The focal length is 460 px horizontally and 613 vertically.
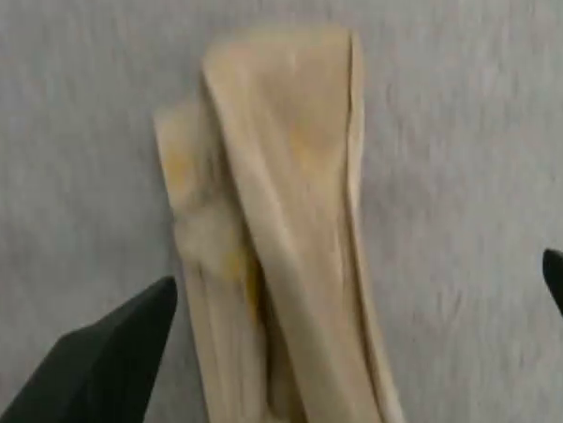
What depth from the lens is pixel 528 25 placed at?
0.786 feet

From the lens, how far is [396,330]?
0.190 metres

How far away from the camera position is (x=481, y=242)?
0.690 feet

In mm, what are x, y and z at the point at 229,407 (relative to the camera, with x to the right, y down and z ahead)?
(-15, 45, 142)

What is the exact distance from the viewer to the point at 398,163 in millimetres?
200

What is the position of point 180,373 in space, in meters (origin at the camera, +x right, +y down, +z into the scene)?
(-0.034, 0.041, 0.160)

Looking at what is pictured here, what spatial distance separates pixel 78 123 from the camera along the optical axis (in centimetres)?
15.9

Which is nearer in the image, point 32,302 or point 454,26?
point 32,302

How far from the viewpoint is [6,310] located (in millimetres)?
146

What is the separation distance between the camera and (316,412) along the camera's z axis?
0.127 m

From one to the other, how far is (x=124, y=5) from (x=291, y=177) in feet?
0.260

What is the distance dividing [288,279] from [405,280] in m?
0.084

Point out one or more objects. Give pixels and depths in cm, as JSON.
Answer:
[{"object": "brown paper", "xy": [288, 267], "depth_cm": 12.8}]

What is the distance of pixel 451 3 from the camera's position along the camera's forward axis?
0.222 m

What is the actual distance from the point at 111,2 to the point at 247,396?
0.367 feet

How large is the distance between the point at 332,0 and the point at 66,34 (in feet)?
0.338

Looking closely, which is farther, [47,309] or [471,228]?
[471,228]
